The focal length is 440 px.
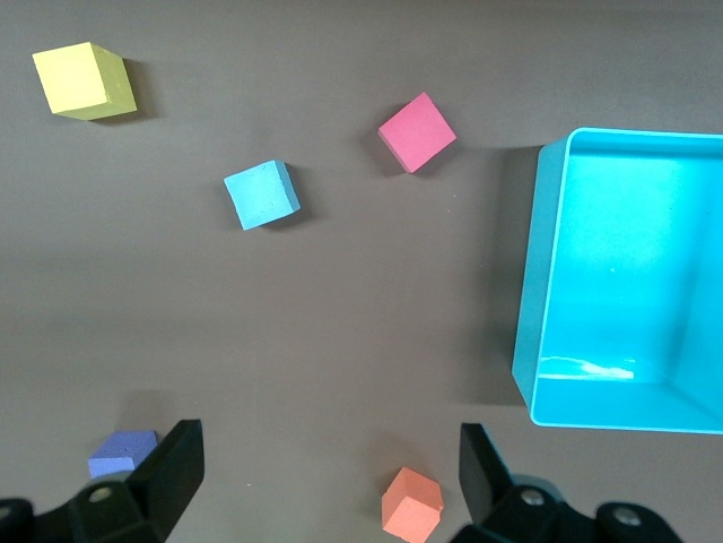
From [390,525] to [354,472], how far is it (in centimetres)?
8.3

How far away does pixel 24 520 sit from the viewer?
0.10 m

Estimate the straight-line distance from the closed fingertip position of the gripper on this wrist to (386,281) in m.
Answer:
0.40

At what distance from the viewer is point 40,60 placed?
0.45 meters

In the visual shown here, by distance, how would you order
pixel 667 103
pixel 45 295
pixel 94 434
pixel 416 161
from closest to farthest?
pixel 416 161
pixel 667 103
pixel 45 295
pixel 94 434

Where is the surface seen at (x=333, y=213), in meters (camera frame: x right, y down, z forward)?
(-0.038, -0.074, 0.539)

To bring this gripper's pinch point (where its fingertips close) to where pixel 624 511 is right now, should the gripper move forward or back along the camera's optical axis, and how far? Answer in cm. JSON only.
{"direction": "back", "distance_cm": 6.7}

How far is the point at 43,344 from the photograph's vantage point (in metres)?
0.58

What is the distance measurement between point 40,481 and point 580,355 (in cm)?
77.8

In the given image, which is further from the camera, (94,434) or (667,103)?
(94,434)

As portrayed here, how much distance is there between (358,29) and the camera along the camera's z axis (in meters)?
0.49

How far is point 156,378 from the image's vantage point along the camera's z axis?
23.23 inches

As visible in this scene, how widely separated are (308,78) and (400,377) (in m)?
0.39

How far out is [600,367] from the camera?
0.57m

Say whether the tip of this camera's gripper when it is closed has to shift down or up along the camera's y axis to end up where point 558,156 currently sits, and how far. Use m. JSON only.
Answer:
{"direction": "up", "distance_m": 0.179}

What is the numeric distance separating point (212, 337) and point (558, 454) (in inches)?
19.74

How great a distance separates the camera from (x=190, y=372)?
0.59 meters

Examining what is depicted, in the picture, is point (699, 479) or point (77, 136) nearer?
point (77, 136)

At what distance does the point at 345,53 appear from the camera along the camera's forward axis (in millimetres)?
499

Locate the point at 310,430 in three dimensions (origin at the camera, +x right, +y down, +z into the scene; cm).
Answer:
(-7.5, 21.7, 60.4)

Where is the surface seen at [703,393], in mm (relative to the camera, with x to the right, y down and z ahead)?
(406, 144, 519)

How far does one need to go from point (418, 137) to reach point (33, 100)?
18.04 inches

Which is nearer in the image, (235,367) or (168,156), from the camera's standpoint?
(168,156)

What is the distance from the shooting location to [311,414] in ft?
1.96

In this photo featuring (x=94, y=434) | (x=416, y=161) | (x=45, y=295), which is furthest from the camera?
(x=94, y=434)

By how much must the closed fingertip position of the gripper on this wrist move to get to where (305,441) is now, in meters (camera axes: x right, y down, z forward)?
(-0.071, 0.175, 0.444)

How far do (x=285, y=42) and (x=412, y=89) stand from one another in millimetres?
156
